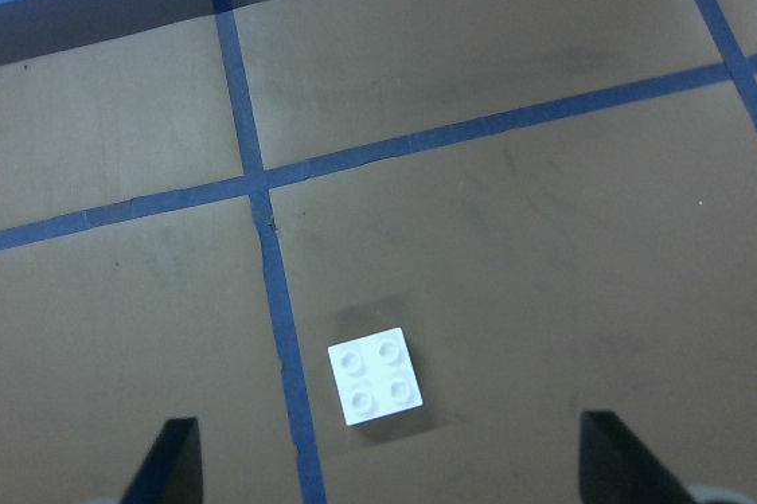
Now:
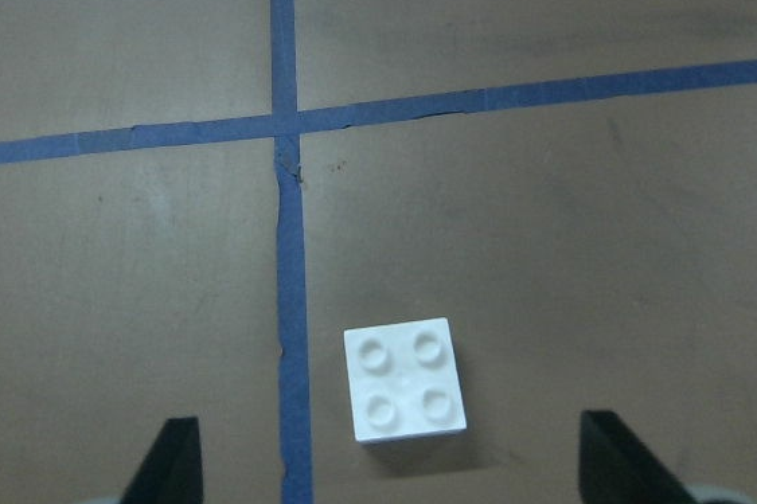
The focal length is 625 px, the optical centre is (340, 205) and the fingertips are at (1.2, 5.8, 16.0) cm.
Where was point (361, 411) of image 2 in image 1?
[348, 404]
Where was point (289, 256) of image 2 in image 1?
[276, 290]
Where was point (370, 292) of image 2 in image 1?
[341, 311]
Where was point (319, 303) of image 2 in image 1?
[304, 324]
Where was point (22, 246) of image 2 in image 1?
[58, 310]
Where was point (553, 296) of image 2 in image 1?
[474, 295]
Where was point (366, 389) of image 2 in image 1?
[350, 388]
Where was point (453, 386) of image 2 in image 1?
[410, 376]
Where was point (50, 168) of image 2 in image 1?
[69, 243]
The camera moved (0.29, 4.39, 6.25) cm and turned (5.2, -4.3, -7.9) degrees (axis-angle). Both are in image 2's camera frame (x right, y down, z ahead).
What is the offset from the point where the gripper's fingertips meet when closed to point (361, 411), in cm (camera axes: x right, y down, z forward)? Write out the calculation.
Match in image 1: (348, 404)
Lens distortion: small
Without the rotation = (348, 404) rotated by (-5.2, 4.3, 7.9) degrees = (364, 471)
Shift in y = 471 - 411 = 60 px
Pixels from centre = 471 - 205 = 266 px
Depth = (focal length * move down - pixels from centre * move ahead) / shift = (625 * 4.39 - 266 * 6.25) / 60 = (2743.75 - 1662.5) / 60 = 1081.25 / 60 = 18.0 cm
Right of the camera = (x - centre x) * depth / focal length = (361 - 340) * 18.0 / 625 = 0.6 cm
Down from the camera = (y - centre y) * depth / focal length = (411 - 205) * 18.0 / 625 = 5.9 cm
From the fingertips = (right, down, depth) - fingertips = (0.6, 5.9, 18.0) - (1.2, 5.8, 16.0) = (-0.6, 0.1, 2.0) cm
Between the fingers? no
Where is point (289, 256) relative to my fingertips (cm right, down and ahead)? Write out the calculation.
Match in image 1: (276, 290)
Lens distortion: small
Without the rotation = (276, 290) rotated by (-5.2, 4.3, 7.9) degrees = (307, 341)
Shift in y = 341 - 256 = 85 px
Pixels from centre = 341 - 205 = 136 px
Depth = (focal length * move down - pixels from centre * move ahead) / shift = (625 * 4.39 - 136 * 6.25) / 85 = (2743.75 - 850) / 85 = 1893.75 / 85 = 22.3 cm
Right of the camera = (x - centre x) * depth / focal length = (289 - 340) * 22.3 / 625 = -1.8 cm
Down from the camera = (y - centre y) * depth / focal length = (256 - 205) * 22.3 / 625 = 1.8 cm
From the fingertips = (right, down, depth) - fingertips = (-1.8, 1.8, 22.3) - (1.2, 5.8, 16.0) = (-3.0, -4.0, 6.3) cm
Between the fingers? no
